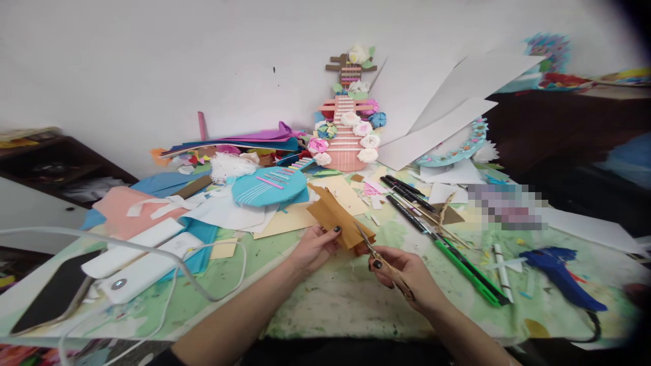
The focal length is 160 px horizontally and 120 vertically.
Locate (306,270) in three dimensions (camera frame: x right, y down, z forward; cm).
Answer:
(-3.5, 19.3, 26.9)

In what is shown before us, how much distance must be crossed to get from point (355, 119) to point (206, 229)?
0.609 metres

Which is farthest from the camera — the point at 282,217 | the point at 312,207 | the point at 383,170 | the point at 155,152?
the point at 155,152

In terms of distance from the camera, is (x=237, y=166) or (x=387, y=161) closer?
(x=237, y=166)

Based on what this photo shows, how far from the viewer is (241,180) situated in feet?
1.677

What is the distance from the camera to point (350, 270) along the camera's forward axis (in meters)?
0.318

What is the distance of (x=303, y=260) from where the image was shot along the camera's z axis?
0.266m

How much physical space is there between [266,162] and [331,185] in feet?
0.890

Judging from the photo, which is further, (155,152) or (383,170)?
(155,152)

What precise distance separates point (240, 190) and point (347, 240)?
36.7 cm

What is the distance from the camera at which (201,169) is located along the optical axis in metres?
0.631

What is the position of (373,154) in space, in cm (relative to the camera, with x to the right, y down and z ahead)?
(15.8, -13.7, 54.5)

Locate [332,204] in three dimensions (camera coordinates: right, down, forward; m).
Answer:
(0.010, 0.052, 0.312)

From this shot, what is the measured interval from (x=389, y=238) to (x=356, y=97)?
1.984ft

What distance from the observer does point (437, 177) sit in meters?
0.535

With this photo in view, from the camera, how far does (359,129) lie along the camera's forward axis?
543 mm

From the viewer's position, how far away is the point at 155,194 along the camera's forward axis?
0.536 meters

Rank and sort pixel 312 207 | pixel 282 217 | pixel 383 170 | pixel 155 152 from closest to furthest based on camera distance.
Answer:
pixel 312 207, pixel 282 217, pixel 383 170, pixel 155 152

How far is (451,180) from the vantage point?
0.520 m

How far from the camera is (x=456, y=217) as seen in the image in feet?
1.360

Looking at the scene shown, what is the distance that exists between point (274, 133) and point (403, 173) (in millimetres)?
523

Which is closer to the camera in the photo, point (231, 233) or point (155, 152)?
point (231, 233)

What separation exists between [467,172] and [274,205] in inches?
25.55
